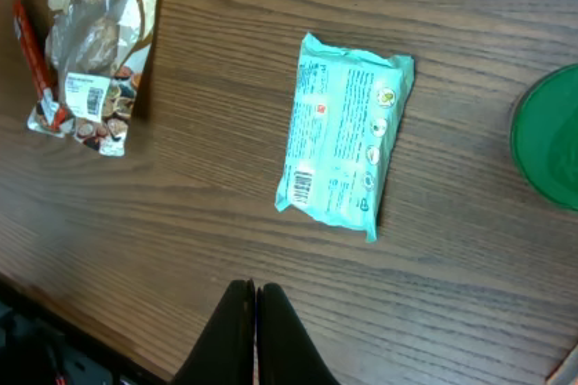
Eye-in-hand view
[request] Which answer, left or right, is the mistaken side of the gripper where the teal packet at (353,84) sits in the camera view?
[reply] left
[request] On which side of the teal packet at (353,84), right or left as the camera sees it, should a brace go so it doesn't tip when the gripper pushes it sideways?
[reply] right
